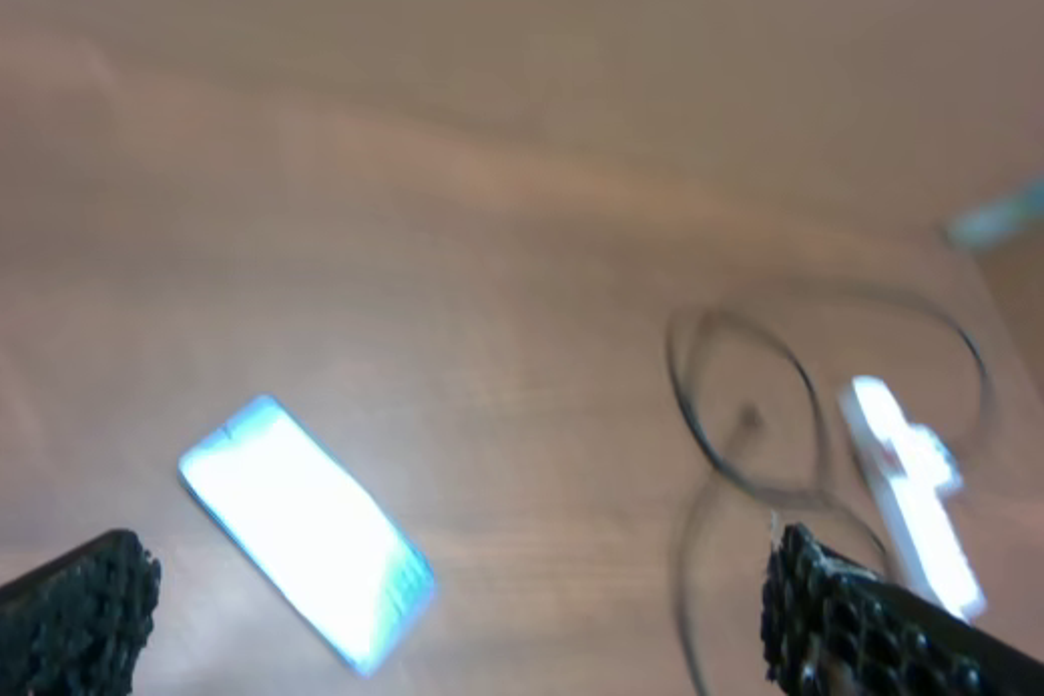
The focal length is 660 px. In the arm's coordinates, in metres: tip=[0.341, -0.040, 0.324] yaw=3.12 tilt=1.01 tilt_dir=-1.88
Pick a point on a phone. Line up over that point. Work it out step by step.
Phone: pixel (312, 528)
Where the gripper would land: (218, 652)
Gap right in the image ≈ 0.044 m
Gap up in the image ≈ 0.072 m
Image right, in the arm's axes = (cos(yaw), sin(yaw)) = (cos(3.12), sin(3.12)) = (-1.000, 0.022)
Image up, in the arm's axes = (-sin(yaw), cos(yaw)) = (-0.022, -1.000)
Move = gap right * image right + gap up * image up = 0.044 * (-1.000, 0.022) + 0.072 * (-0.022, -1.000) = (-0.046, -0.071) m
New position = tip + move = (0.341, -0.040) + (-0.046, -0.071) = (0.295, -0.111) m
Length of the move = sqrt((-0.046)^2 + (-0.071)^2) = 0.085 m
Lined up to begin with (within 0.02 m)? 0.085 >= 0.02, so no
